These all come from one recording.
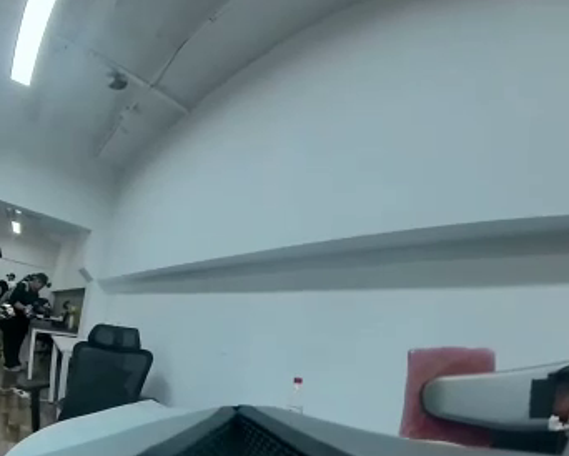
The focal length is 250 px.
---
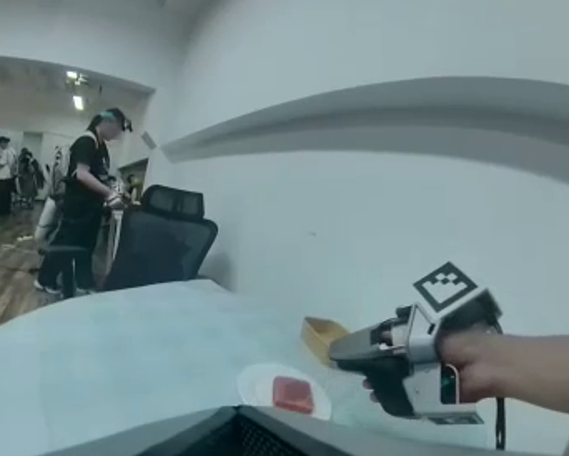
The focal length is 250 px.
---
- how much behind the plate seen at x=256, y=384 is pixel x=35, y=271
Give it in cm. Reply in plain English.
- by 127 cm
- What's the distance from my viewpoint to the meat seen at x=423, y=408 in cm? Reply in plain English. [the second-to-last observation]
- Depth: 13 cm.
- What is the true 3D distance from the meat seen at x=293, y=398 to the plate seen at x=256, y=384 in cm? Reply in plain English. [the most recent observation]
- They're about 6 cm apart.
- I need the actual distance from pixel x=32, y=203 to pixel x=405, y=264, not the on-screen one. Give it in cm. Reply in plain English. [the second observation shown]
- Approximately 584 cm.
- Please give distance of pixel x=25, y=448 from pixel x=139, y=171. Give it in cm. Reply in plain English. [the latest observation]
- Roughly 482 cm in a straight line.
